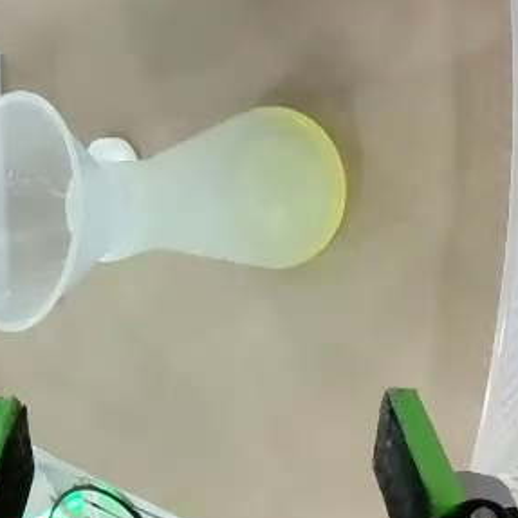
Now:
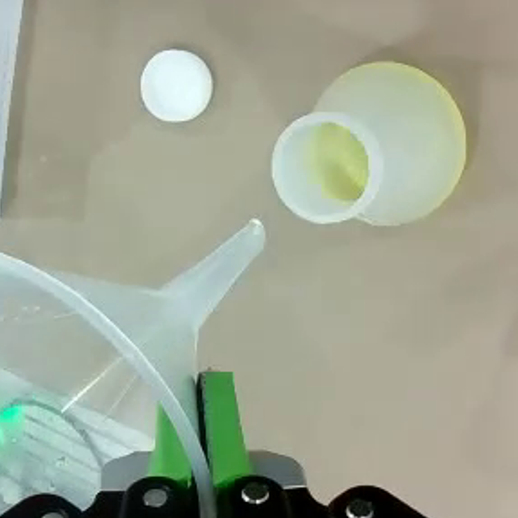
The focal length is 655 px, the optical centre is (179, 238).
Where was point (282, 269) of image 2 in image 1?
[219, 324]
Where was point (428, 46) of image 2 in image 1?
[300, 81]
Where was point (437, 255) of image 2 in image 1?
[349, 288]
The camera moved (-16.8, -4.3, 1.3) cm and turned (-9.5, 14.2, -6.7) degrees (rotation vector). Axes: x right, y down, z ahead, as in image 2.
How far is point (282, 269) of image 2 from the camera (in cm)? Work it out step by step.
In image 1: (219, 324)
Lens distortion: small
Corrected for the turn = (219, 324) rotated by (9.5, -14.2, 6.7) degrees = (51, 210)
Disparity in x = 51 − 282 = -231 px
Pixels from centre = 51 − 179 = -128 px
Depth = (focal length × move right − pixels from centre × move ahead) / disparity = (655 × (-16.8) − (-128) × 1.3) / (-231) = (-11004 − (-166.4)) / (-231) = -10837.6 / (-231) = 46.9 cm
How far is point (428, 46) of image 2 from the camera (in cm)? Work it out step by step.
In image 1: (300, 81)
Lens distortion: too large to triangulate
Estimated depth ≈ 39.0 cm
